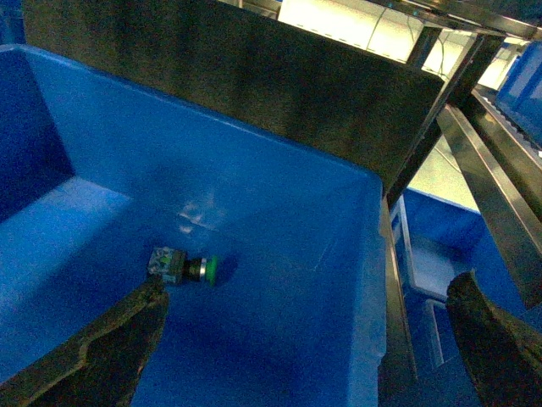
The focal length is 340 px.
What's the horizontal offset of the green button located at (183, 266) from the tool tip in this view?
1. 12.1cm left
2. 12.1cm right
1. 12.1cm left
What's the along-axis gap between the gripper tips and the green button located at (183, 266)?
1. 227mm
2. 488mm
1. 227mm
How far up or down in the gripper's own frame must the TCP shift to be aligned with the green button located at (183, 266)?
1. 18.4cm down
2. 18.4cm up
1. 18.4cm down
